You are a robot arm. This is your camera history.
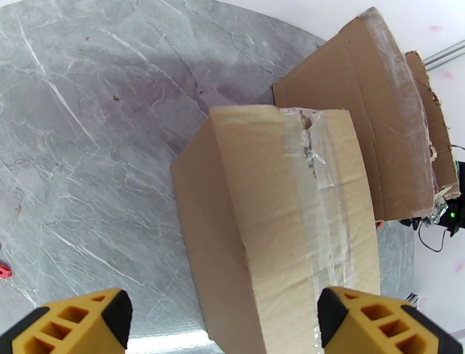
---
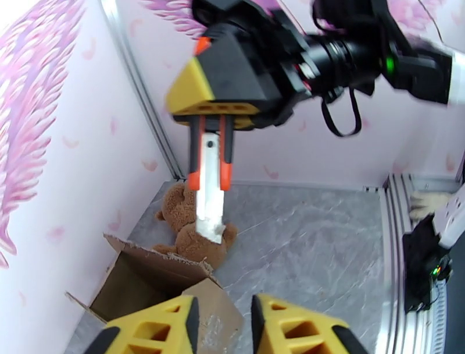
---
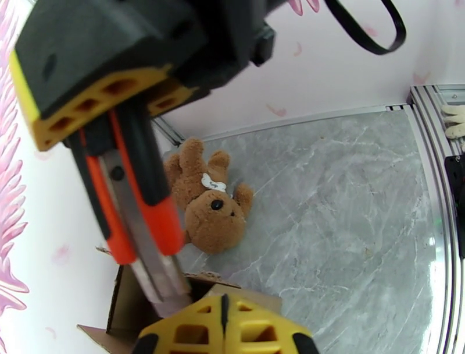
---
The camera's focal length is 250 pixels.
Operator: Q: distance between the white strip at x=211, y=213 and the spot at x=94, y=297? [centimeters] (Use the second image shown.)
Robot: 33.3 centimetres
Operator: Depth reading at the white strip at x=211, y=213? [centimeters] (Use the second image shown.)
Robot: 17.2 centimetres
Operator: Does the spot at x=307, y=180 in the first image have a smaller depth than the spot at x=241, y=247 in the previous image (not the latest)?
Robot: yes
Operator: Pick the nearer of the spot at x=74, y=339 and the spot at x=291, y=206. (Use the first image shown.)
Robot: the spot at x=74, y=339
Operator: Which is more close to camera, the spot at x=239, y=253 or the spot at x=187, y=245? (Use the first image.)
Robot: the spot at x=239, y=253
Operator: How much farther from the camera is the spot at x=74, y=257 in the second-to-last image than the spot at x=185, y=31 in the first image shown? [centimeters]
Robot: 18.2 centimetres
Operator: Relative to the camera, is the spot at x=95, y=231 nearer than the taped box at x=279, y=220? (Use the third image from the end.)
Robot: no
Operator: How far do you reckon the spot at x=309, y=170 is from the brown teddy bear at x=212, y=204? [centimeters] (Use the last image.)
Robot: 21.0 centimetres
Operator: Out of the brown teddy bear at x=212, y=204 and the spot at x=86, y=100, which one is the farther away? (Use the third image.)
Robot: the brown teddy bear at x=212, y=204
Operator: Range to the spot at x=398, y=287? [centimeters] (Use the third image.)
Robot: 27.9 centimetres
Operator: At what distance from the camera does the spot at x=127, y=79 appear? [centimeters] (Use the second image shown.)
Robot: 66.3 centimetres
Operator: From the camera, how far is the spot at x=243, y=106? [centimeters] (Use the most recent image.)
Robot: 63.4 centimetres
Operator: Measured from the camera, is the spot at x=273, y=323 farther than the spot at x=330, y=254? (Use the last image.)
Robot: no
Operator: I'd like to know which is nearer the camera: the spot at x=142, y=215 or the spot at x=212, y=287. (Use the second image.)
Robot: the spot at x=212, y=287
